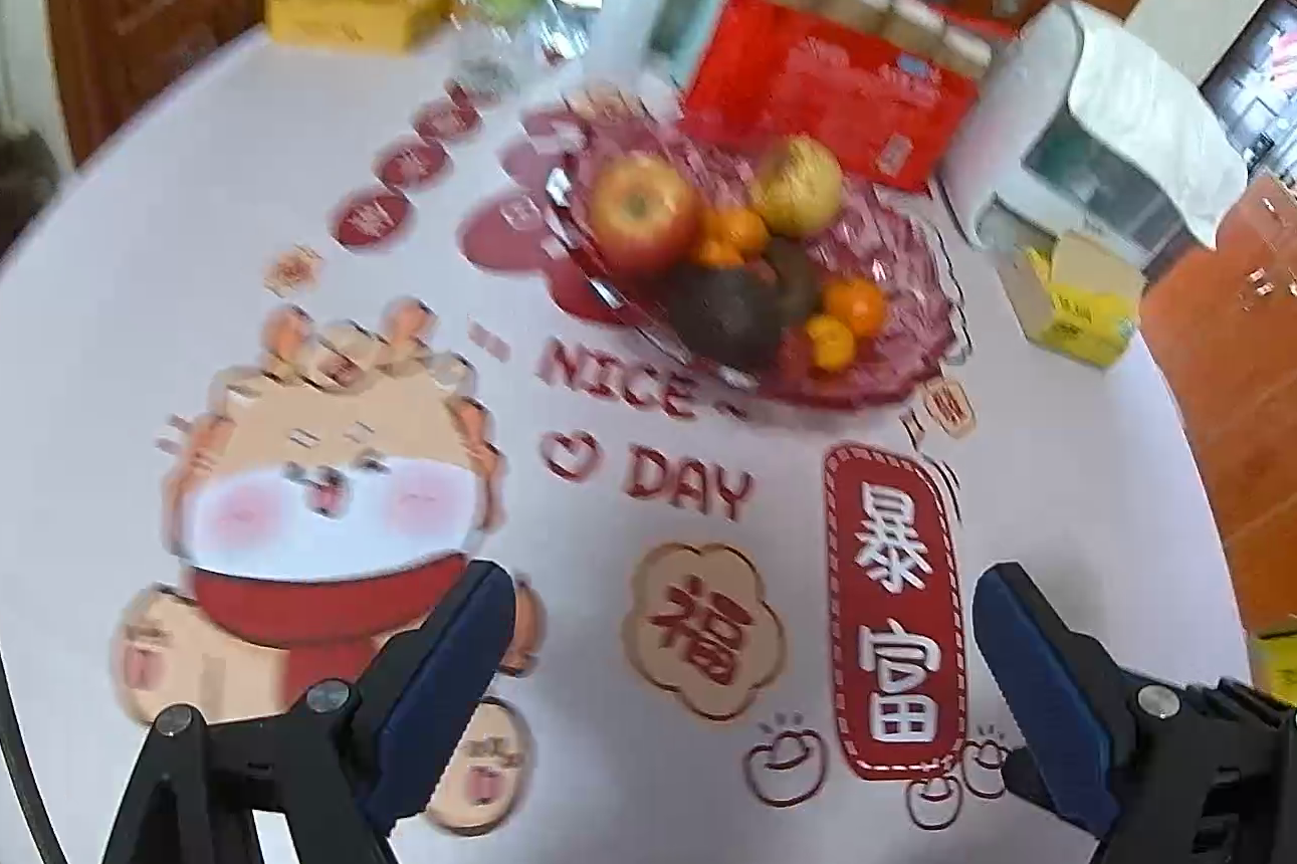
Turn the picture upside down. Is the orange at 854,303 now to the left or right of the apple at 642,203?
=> Left.
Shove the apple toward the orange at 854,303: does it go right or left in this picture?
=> Right.
